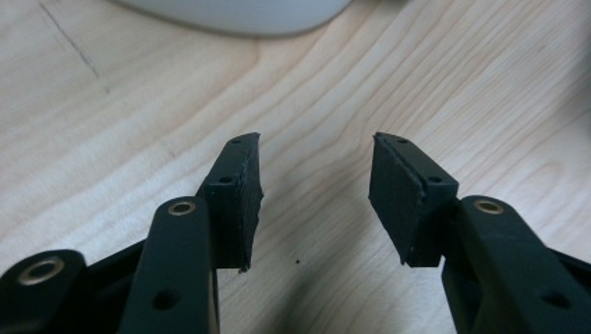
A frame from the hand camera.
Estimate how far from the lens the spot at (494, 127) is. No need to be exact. approx. 13cm
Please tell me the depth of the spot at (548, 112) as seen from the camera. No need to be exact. approx. 13cm
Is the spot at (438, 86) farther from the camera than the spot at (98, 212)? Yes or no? yes
